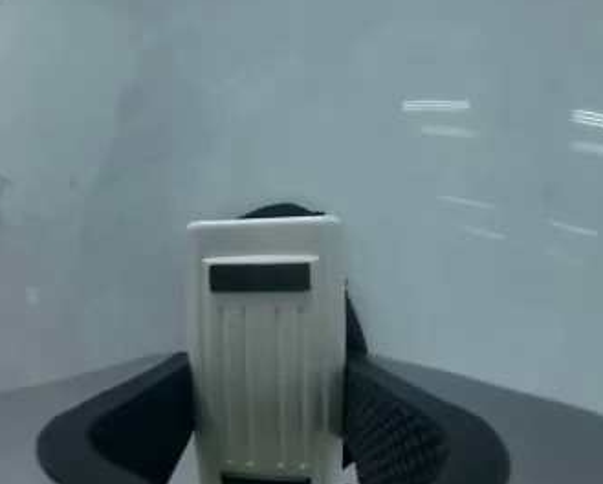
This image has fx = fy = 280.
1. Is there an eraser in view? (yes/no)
yes
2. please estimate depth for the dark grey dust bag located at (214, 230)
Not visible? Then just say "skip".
skip
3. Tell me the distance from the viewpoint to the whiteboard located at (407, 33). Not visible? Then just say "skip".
11.2cm
